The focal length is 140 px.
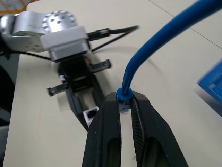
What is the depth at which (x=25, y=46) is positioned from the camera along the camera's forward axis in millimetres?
231

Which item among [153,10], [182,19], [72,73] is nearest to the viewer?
[182,19]

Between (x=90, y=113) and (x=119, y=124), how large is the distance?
11.0 cm

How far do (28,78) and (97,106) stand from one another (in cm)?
18.5

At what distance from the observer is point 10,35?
206mm

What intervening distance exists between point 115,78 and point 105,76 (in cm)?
2.0

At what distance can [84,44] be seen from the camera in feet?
0.569

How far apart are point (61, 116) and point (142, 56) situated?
197 millimetres

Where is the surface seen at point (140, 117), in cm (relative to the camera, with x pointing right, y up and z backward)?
(1.6, -1.7, -6.8)

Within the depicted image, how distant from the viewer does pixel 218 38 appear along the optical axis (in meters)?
0.287

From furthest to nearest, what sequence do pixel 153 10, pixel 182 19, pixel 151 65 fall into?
1. pixel 153 10
2. pixel 151 65
3. pixel 182 19

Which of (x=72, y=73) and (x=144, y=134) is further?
(x=72, y=73)

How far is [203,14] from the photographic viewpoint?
45 mm

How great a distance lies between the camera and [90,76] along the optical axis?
200mm

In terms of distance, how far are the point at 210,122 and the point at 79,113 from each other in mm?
182

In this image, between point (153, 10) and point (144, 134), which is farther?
point (153, 10)

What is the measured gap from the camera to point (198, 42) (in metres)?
0.286

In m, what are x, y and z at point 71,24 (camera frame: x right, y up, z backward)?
(-0.055, 0.086, -0.197)

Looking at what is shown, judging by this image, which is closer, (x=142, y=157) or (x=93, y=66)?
(x=142, y=157)

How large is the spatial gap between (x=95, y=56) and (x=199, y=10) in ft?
0.817

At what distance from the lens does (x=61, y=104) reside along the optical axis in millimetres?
237

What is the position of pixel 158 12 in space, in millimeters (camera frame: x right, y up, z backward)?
(137, 198, -379)

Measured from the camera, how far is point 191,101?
0.212 metres
